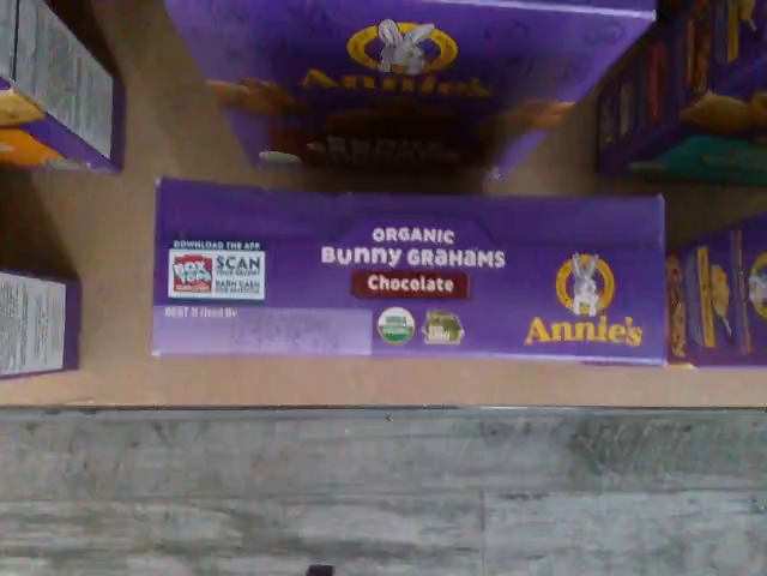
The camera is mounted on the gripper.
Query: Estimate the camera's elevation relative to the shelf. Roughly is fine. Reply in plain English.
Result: The camera is at 39cm.
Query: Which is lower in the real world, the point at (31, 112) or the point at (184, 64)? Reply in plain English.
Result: The point at (184, 64) is lower.
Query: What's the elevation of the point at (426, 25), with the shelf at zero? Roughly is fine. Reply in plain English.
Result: Its height is 19cm.
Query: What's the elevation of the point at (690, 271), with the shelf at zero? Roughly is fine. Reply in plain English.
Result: Its height is 14cm.
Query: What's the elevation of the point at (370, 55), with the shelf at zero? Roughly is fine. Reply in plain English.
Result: Its height is 17cm.
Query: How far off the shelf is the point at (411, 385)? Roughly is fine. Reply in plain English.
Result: Its height is 0cm.
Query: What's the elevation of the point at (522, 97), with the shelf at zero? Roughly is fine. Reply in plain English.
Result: Its height is 14cm.
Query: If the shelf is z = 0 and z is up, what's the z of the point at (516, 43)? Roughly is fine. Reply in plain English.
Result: Its height is 18cm.
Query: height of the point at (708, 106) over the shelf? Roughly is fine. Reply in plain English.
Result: Its height is 11cm.
